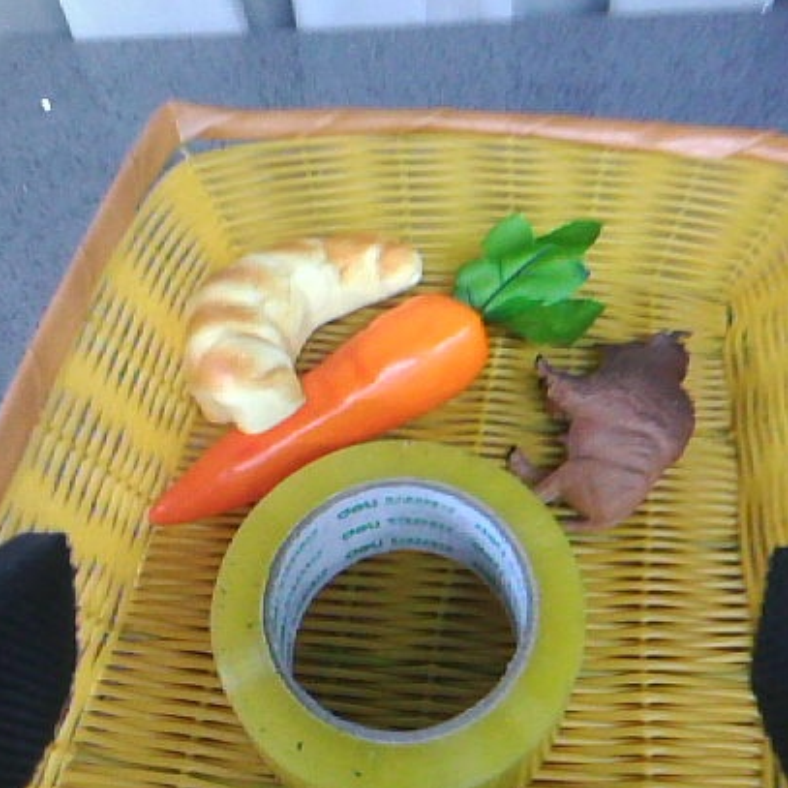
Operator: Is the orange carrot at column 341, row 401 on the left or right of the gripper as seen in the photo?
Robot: Left!
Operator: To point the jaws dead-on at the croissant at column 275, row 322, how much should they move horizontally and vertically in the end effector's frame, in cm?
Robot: Move 5.9 cm to the left and 3.4 cm down.
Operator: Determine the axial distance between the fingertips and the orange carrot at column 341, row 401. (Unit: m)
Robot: That'd be 0.226 m.
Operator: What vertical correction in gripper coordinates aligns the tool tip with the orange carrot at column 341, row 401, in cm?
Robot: It's 6.0 cm down.
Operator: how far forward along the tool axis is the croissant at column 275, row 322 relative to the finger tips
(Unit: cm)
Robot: Approx. 23.8 cm.
